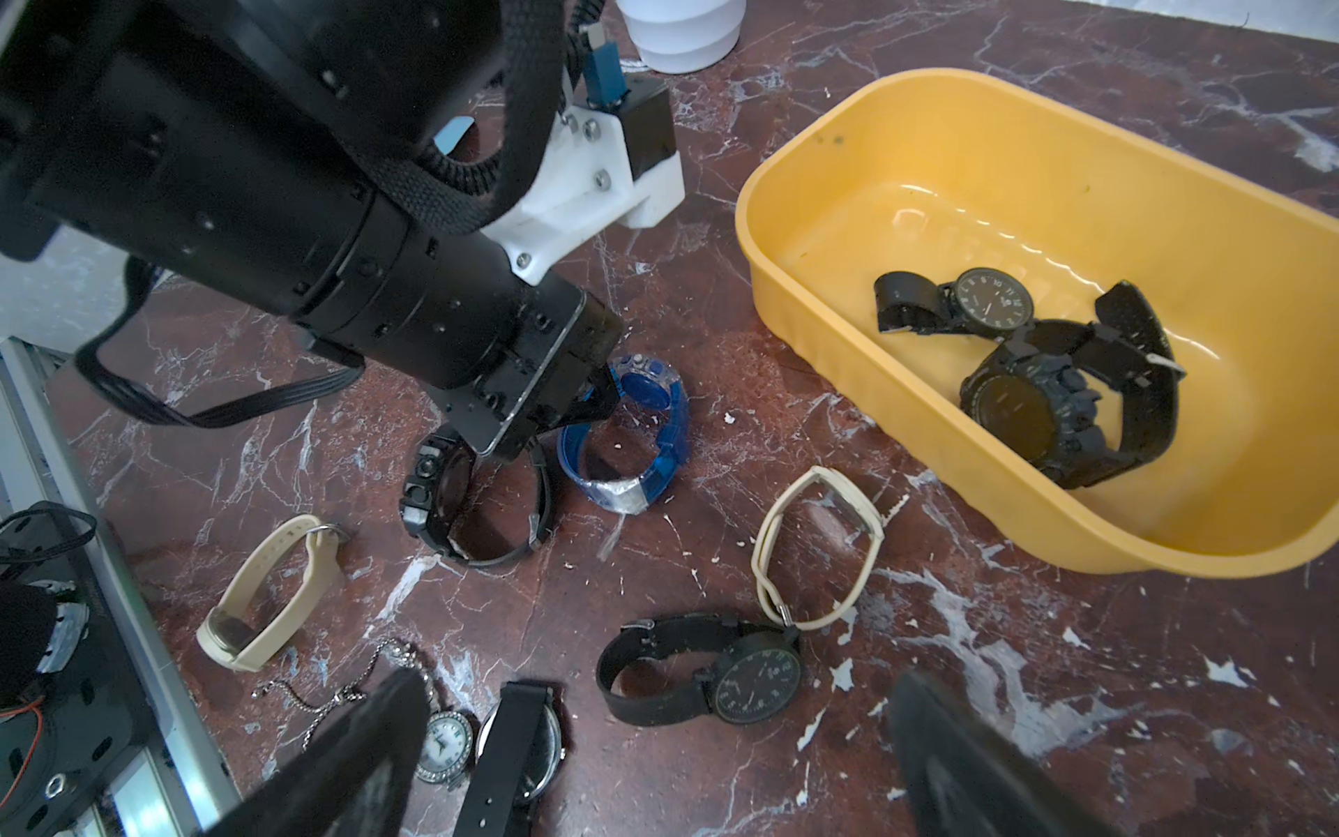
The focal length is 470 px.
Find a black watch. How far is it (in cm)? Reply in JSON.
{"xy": [983, 303], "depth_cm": 25.0}
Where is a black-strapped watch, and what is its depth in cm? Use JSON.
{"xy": [746, 687], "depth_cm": 19.2}
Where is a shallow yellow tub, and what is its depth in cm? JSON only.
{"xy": [946, 176], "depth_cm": 28.5}
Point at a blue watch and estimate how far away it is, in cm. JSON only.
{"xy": [648, 379], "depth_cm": 24.9}
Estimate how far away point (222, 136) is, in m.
0.10
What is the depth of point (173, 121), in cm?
9.7
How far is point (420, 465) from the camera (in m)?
0.23
